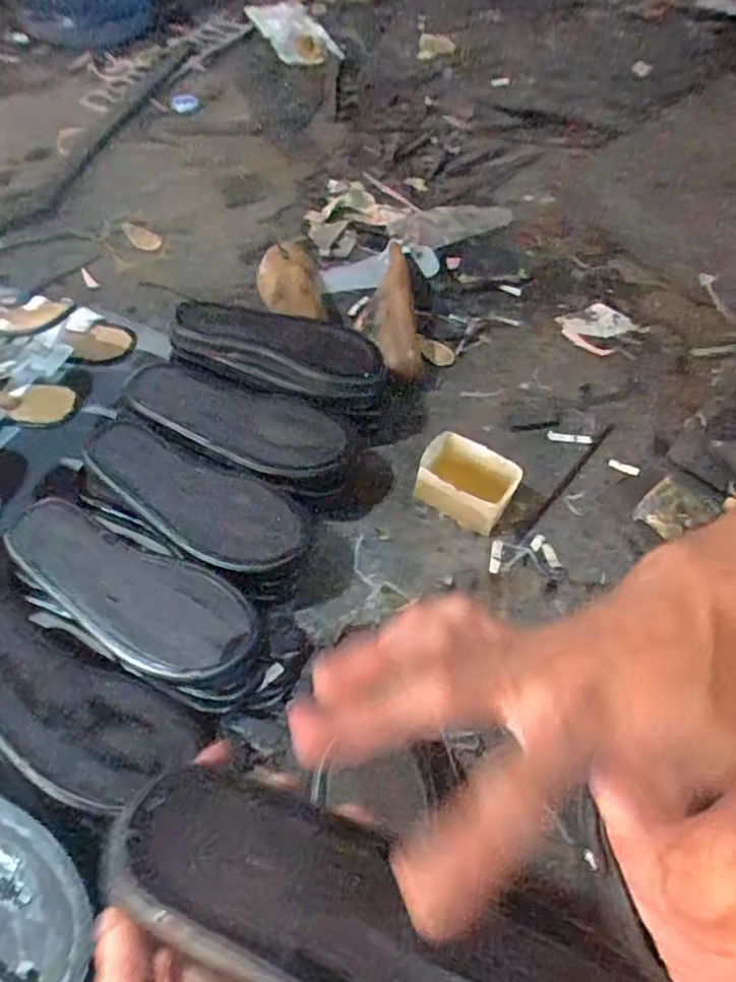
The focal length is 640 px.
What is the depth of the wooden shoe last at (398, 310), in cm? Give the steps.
Opposite edges: (389, 243), (410, 378)
True size ≈ 17.7 cm
Apparent size = √((410 - 389)² + (378 - 243)²) = 137 px
Depth = focal length × true size / apparent size = 640 × 17.7 / 137 = 82.7 cm
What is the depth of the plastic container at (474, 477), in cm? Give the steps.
Opposite edges: (420, 458), (507, 505)
True size ≈ 10.6 cm
Apparent size = √((507 - 420)² + (505 - 458)²) = 99 px
Depth = focal length × true size / apparent size = 640 × 10.6 / 99 = 68.5 cm
